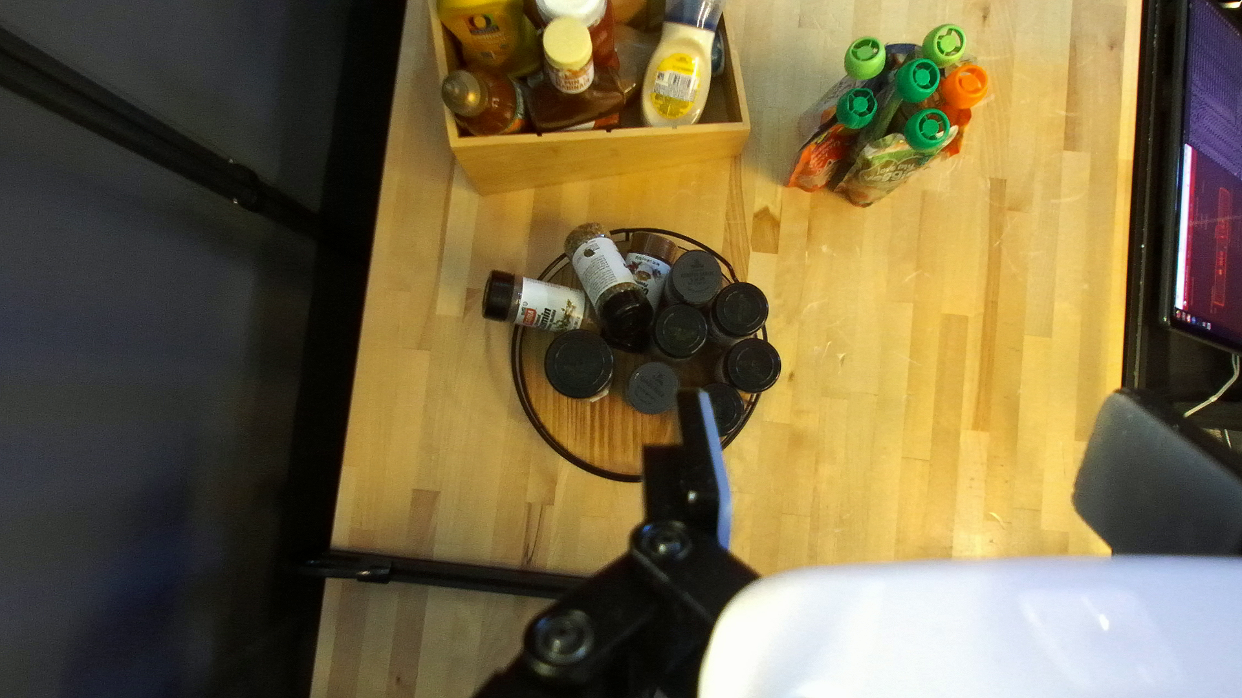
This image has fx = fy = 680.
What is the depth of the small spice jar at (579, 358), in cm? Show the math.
True size ~ 5.4 cm
Edges: (573, 397), (584, 329)
Size in the image = sqrt((584 - 573)**2 + (397 - 329)**2) = 69 px
Distance from the camera = focal length * true size / size in the image = 680 * 5.4 / 69 = 53.2 cm
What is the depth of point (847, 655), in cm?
7.0
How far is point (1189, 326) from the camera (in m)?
0.681
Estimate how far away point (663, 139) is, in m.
0.626
